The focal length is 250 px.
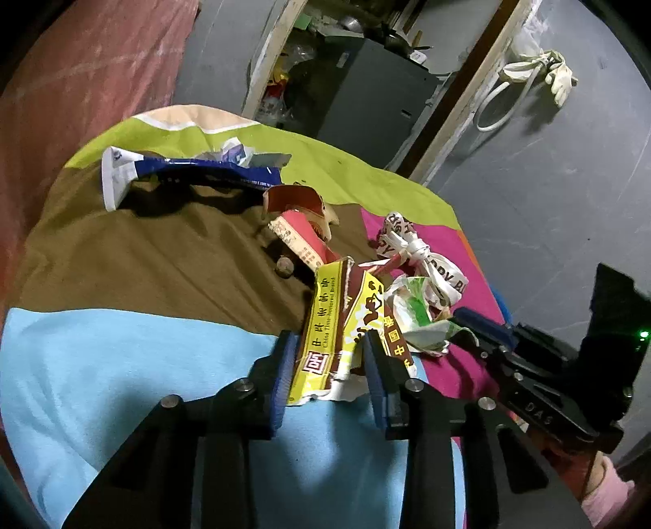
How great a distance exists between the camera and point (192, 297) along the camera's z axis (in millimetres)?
107

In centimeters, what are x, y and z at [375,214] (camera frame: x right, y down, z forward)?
(5.2, -6.4, 26.0)

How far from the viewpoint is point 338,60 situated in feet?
2.747

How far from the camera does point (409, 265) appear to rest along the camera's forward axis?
20.1 centimetres

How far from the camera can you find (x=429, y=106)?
972mm

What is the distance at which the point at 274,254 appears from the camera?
152 mm

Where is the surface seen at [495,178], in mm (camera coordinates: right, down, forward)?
(634, -361, 729)

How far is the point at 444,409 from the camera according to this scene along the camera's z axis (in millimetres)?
63

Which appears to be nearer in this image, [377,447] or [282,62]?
[377,447]

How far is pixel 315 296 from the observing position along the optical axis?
0.126 meters

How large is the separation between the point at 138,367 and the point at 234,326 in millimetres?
49

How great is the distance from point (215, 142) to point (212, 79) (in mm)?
459

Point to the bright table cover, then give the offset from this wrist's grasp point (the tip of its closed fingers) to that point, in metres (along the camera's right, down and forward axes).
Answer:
(122,366), offset (-0.084, 0.003, -0.059)

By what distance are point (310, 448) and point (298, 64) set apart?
1.758 meters

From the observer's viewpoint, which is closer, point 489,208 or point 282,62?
point 489,208

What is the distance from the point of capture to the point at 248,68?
46.0 centimetres

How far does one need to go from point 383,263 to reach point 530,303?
758 millimetres

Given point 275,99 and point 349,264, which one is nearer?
point 349,264
